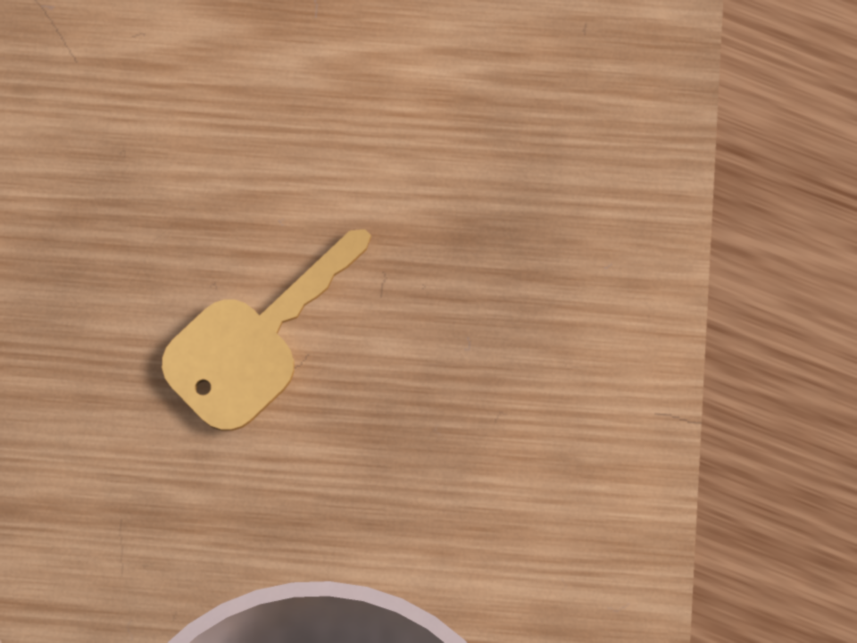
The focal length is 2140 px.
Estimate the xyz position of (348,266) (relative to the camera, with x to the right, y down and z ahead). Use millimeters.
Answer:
(-20, -14, 531)

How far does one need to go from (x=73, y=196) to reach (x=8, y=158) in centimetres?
1.9

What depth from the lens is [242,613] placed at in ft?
1.455

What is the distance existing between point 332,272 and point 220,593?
0.271ft

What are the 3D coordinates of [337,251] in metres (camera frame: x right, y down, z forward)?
(-0.022, -0.017, 0.529)

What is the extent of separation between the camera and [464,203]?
1.754 feet

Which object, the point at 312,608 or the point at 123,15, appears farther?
the point at 123,15

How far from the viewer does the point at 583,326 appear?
0.529m

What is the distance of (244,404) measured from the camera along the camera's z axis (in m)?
0.522

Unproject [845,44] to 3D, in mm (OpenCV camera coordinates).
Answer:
(106, -70, 543)

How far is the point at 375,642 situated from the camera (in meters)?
0.475

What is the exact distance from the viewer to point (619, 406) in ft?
1.726

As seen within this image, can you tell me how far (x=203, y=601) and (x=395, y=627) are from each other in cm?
7.9

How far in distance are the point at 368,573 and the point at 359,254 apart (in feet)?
0.257

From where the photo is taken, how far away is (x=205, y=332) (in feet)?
1.721

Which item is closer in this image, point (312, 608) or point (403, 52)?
point (312, 608)

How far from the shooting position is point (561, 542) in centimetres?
52.0

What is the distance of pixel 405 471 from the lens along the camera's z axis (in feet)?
1.715

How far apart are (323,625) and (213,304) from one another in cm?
9.6

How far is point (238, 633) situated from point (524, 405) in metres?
0.105
